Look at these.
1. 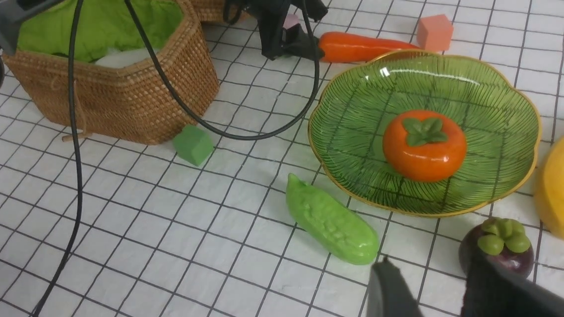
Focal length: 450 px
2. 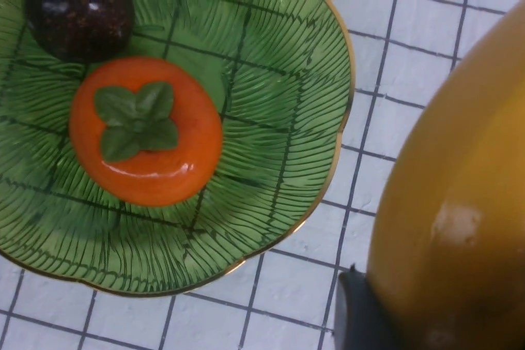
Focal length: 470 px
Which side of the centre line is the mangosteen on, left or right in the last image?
Left

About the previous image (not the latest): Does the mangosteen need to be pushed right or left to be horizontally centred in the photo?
Left

